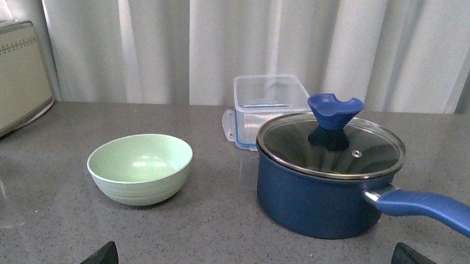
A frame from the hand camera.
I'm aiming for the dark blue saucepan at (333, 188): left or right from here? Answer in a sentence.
For alignment with the dark blue saucepan at (333, 188), the direction of travel is right.

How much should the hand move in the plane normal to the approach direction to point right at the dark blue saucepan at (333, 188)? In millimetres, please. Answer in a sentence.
Aligning the claw with the dark blue saucepan at (333, 188) in the gripper's frame takes 106 mm to the right and 112 mm down.

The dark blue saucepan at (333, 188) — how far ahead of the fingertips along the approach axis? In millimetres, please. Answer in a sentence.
Along the tool axis, the dark blue saucepan at (333, 188) sits beyond the tool tip by 214 mm.

